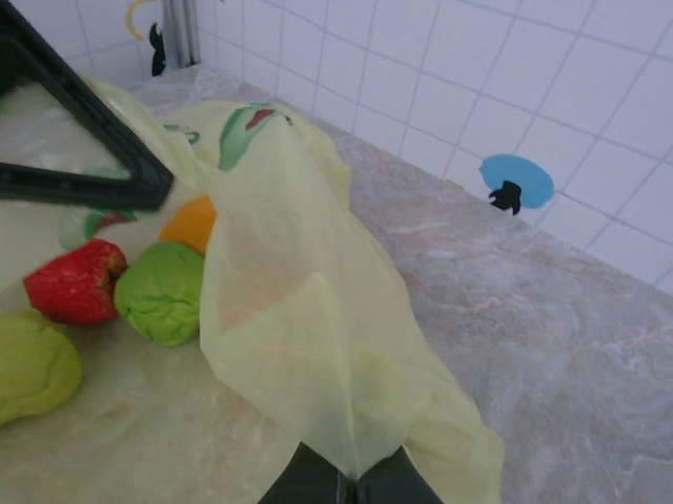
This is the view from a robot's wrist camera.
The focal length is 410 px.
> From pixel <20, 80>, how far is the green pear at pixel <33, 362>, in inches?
About 7 inches
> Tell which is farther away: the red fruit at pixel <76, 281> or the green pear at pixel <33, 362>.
The red fruit
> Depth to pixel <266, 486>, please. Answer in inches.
About 10 inches
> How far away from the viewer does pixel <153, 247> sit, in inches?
About 12 inches
